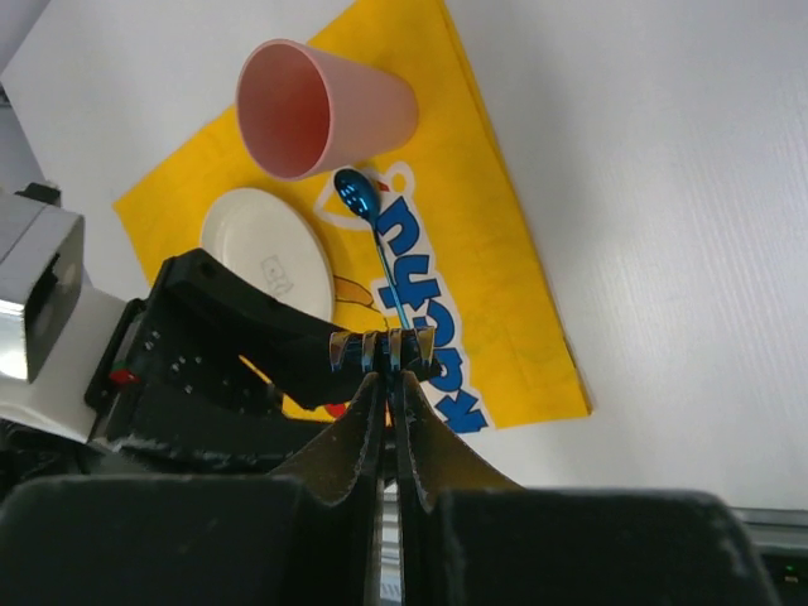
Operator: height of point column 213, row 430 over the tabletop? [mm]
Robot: 294 mm.
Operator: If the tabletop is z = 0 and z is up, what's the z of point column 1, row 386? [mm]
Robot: 336 mm.
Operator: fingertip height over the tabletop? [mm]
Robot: 269 mm.
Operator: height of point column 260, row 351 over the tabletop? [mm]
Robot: 243 mm.
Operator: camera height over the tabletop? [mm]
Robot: 379 mm.
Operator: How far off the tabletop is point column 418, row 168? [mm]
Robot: 0 mm.
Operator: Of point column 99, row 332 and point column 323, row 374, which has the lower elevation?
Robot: Point column 323, row 374.
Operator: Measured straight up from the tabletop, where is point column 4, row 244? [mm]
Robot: 327 mm.
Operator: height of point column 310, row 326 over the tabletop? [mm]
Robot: 229 mm.
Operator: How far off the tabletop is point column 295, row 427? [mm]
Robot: 268 mm.
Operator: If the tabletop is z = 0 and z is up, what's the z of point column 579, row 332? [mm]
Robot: 0 mm.
